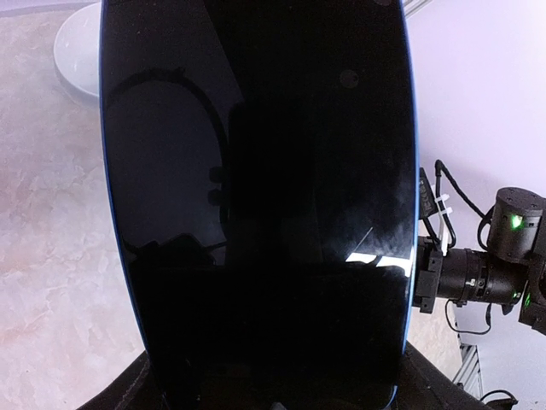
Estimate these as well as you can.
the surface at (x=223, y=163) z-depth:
6.3 cm
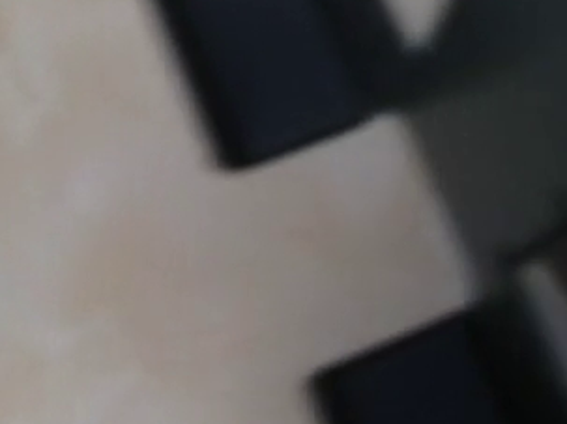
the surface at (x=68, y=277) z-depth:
13.6 cm
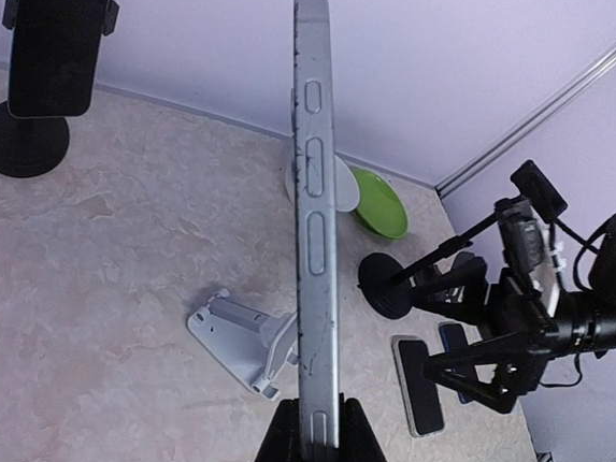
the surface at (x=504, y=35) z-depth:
56.1 cm
